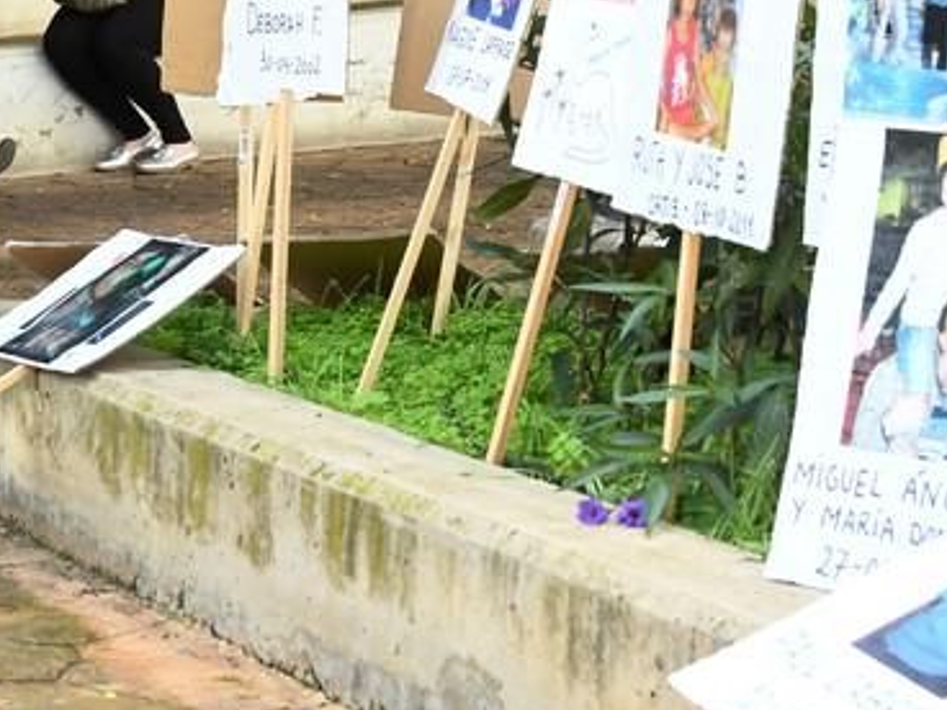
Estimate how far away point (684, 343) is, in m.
4.07
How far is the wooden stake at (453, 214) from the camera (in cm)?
530.5
